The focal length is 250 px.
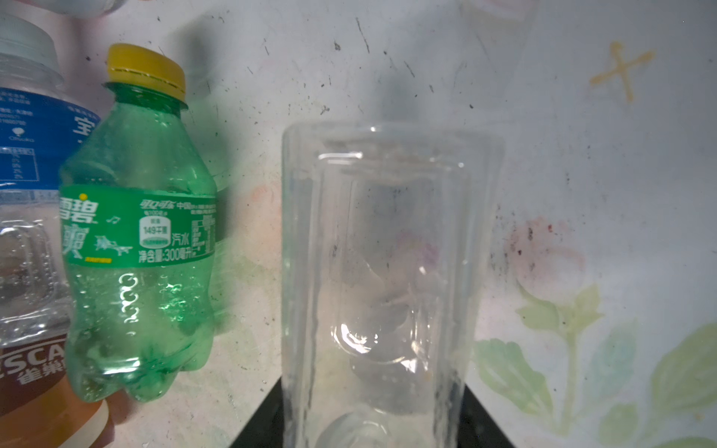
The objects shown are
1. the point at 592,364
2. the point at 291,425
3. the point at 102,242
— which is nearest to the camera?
the point at 291,425

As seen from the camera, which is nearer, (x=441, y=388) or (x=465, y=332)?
(x=441, y=388)

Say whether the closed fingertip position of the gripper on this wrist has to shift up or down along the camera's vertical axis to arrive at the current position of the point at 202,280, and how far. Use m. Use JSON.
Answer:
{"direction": "up", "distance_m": 0.028}

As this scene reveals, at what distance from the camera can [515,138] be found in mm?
129

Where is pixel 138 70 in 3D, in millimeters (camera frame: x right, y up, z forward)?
(-101, 68, 113)

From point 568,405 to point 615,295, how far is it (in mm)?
61

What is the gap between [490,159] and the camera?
5.18 inches

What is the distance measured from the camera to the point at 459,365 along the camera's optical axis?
143 millimetres

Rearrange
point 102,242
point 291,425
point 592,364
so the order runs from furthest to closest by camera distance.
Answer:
1. point 592,364
2. point 102,242
3. point 291,425

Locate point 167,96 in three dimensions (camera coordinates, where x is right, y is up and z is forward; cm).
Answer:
(-9.4, 6.1, 12.0)

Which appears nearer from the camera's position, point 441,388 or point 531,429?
point 441,388

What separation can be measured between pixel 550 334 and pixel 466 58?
14.3 cm

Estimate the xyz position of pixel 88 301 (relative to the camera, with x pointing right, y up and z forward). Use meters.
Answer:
(-0.123, -0.028, 0.113)

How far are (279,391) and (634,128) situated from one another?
185mm

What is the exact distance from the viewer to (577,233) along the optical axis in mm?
129

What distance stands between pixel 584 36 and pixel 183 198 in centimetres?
20.3

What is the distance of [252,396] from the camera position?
0.173 metres

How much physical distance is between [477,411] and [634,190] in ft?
0.428

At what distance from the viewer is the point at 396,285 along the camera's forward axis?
0.456ft

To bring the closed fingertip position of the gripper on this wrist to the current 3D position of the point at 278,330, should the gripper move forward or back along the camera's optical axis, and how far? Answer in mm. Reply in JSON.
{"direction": "forward", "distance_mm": 69}

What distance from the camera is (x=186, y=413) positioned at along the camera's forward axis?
0.608 ft

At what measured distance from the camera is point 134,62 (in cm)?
11.2

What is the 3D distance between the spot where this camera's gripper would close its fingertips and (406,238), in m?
0.068

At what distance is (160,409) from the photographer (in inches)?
7.47

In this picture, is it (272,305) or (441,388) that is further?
(272,305)

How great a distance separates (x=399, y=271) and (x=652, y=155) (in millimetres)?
131

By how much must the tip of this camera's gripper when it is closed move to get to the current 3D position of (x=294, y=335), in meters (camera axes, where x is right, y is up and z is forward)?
(-0.043, -0.009, 0.063)
